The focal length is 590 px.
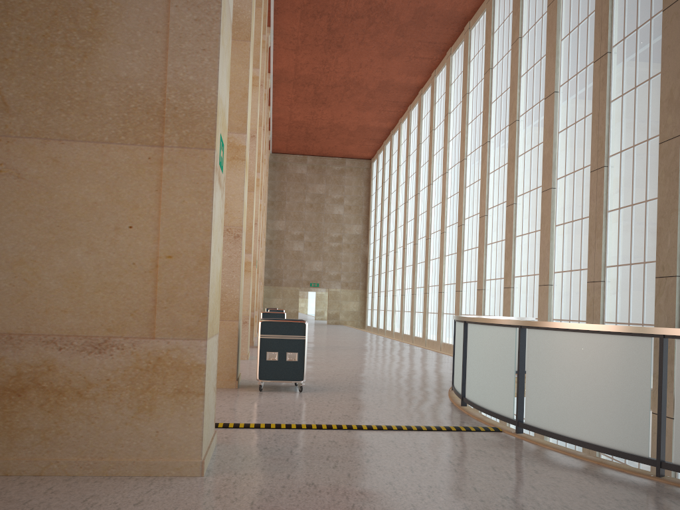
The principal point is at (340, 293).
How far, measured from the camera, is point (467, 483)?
6.39 m

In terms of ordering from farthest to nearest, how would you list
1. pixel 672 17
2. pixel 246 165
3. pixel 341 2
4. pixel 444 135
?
1. pixel 444 135
2. pixel 341 2
3. pixel 672 17
4. pixel 246 165

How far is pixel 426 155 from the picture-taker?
39.5m

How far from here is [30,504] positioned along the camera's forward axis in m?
5.25

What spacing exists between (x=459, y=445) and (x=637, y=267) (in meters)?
10.8

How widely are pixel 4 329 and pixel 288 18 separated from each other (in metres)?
29.8

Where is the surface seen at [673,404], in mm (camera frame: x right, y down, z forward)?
(8179, 2731, 14432)

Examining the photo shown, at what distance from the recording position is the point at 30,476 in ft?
19.9

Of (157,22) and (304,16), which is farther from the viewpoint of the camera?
(304,16)

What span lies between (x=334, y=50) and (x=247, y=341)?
2308 cm

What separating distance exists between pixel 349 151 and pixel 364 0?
94.7 feet

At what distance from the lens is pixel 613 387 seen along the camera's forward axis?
7446 millimetres

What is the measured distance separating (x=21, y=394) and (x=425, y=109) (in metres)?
38.0

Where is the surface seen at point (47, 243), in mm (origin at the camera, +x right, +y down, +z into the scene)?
(-3081, -528, 6189)

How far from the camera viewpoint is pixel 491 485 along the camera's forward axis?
251 inches

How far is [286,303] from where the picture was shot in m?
60.2

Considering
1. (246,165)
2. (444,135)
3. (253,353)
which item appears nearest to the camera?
(246,165)

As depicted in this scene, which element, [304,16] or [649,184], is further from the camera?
[304,16]

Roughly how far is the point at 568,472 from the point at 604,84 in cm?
1497

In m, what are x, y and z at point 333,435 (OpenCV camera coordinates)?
(-0.10, 2.06, 8.50)

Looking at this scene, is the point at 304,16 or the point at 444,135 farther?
the point at 444,135

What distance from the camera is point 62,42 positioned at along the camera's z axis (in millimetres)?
6242

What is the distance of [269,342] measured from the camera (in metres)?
12.5
